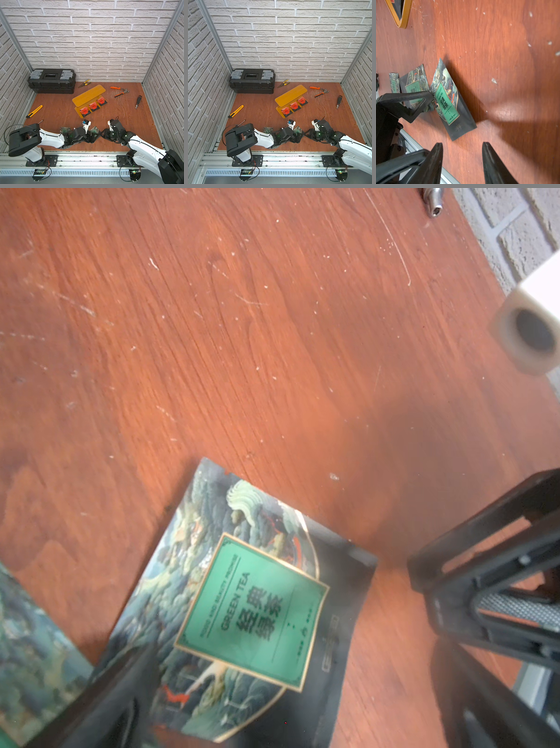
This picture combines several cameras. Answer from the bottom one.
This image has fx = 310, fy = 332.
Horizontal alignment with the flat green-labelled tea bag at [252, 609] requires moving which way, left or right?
Left.

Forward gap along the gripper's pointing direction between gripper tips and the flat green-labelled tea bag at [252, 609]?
2.5 centimeters.

